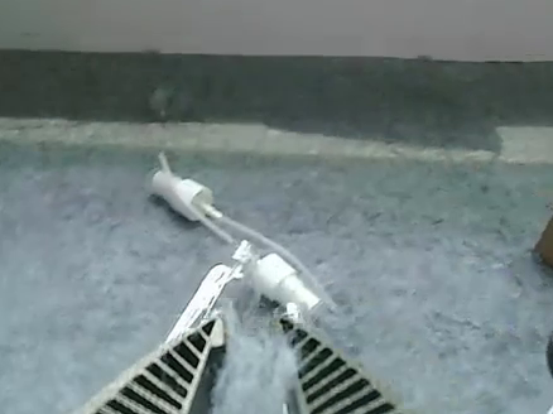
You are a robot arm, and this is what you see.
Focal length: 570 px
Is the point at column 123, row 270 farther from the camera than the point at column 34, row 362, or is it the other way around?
the point at column 123, row 270

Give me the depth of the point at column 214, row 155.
16.1 inches

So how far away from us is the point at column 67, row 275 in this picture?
12.7 inches

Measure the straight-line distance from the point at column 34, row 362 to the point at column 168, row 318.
2.8 inches

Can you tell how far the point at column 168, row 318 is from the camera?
12.1 inches

